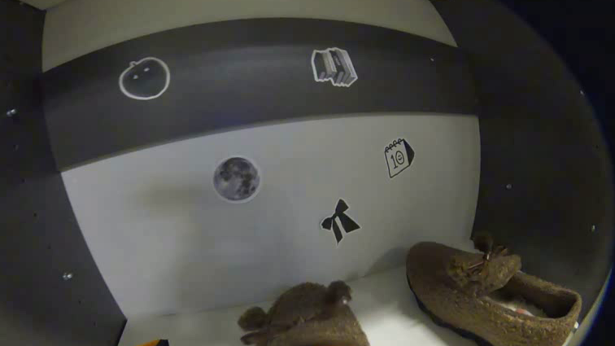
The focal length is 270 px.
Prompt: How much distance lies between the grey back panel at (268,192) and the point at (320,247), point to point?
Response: ~87 millimeters

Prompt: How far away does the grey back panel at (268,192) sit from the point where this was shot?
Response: ~229 millimeters

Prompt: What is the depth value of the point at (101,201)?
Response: ~176 millimeters

